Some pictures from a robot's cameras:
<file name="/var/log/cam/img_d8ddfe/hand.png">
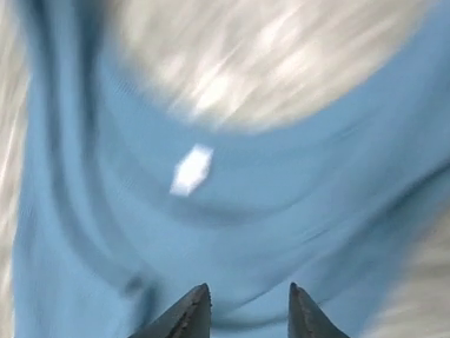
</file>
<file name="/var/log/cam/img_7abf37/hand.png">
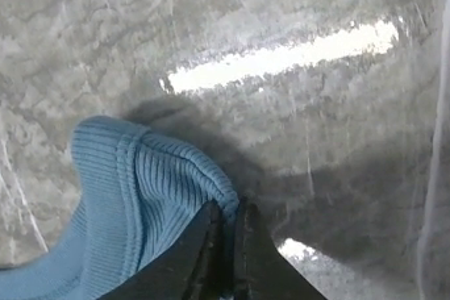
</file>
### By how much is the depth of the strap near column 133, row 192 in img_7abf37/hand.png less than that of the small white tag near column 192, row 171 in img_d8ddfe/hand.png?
2.9in

